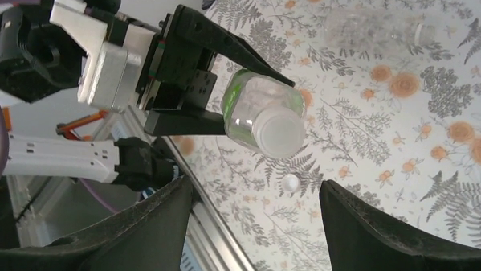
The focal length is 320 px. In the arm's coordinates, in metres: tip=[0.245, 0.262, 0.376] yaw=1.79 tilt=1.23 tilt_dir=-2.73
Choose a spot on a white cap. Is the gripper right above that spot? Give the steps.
White cap: at (280, 137)
Going straight down, the gripper lands at: (382, 226)
Error right in the picture ≈ -0.008 m
Error up in the picture ≈ 0.039 m
Picture right, in the arm's axes = (cos(yaw), sin(yaw)) = (cos(1.79), sin(1.79)) = (-0.217, 0.976)
Picture up, in the arm's axes = (-sin(yaw), cos(yaw)) = (-0.976, -0.217)
Move = error right × picture right + error up × picture up = -0.008 × (-0.217, 0.976) + 0.039 × (-0.976, -0.217) = (-0.036, -0.016) m
Target = tip + move = (0.245, 0.262) + (-0.036, -0.016) = (0.209, 0.246) m
Length of the move = √((-0.036)² + (-0.016)²) = 0.039 m
Lined up (within 0.02 m)? 0.039 ≥ 0.02, so no
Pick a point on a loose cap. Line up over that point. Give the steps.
Loose cap: at (291, 184)
Going straight down, the gripper lands at: (382, 226)
Error right in the picture ≈ -0.134 m
Error up in the picture ≈ 0.071 m
Picture right, in the arm's axes = (cos(yaw), sin(yaw)) = (cos(1.79), sin(1.79)) = (-0.217, 0.976)
Picture up, in the arm's axes = (-sin(yaw), cos(yaw)) = (-0.976, -0.217)
Move = error right × picture right + error up × picture up = -0.134 × (-0.217, 0.976) + 0.071 × (-0.976, -0.217) = (-0.040, -0.146) m
Target = tip + move = (0.245, 0.262) + (-0.040, -0.146) = (0.205, 0.116) m
Length of the move = √((-0.040)² + (-0.146)²) = 0.151 m
Lined up to begin with (within 0.02 m)? 0.151 ≥ 0.02, so no
